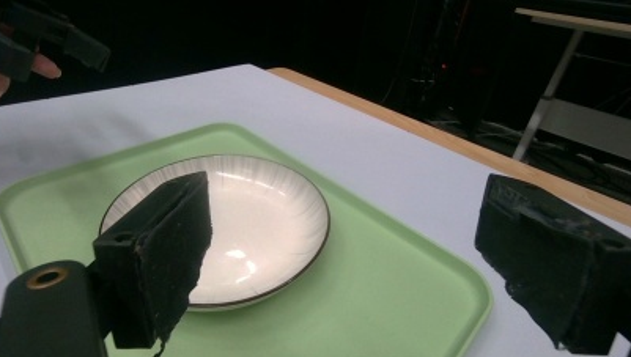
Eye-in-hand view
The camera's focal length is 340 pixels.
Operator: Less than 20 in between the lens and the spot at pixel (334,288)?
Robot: yep
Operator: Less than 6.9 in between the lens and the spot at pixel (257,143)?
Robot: nope
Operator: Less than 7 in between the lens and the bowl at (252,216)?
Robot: nope
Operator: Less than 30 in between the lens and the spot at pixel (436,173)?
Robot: yep
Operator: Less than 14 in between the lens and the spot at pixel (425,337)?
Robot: yep
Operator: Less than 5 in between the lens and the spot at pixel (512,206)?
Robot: yep
